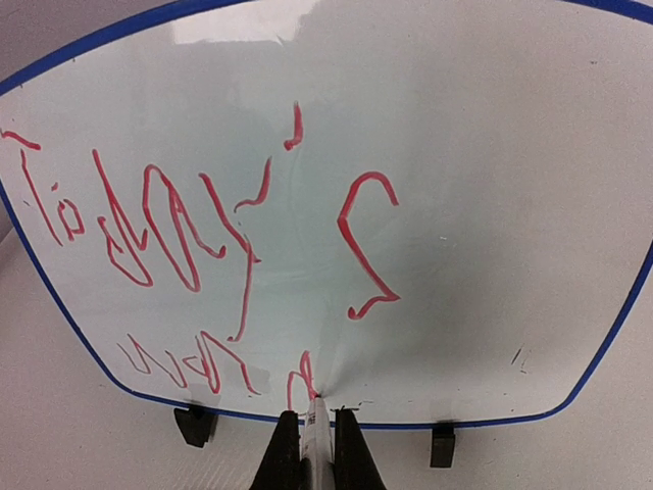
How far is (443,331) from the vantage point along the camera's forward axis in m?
0.134

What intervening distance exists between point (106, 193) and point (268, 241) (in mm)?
68

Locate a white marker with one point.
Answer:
(318, 424)

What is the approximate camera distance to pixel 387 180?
102 mm

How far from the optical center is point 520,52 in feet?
0.238

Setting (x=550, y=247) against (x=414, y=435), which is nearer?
(x=550, y=247)

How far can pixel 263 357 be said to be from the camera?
0.160 m

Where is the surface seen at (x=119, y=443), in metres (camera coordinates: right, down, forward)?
(-0.152, 0.149, 0.212)

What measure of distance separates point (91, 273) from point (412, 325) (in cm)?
15.0

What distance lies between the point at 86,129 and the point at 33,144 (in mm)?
36

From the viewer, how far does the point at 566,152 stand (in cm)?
8.6

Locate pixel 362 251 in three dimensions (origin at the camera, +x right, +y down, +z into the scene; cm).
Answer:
(1.5, 0.1, 11.8)

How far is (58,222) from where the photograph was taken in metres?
0.131

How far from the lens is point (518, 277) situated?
114mm

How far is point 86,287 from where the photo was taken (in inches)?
6.07

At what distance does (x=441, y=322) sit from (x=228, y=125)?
0.105 metres

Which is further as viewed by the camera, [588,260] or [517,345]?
[517,345]

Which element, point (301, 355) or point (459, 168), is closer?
point (459, 168)
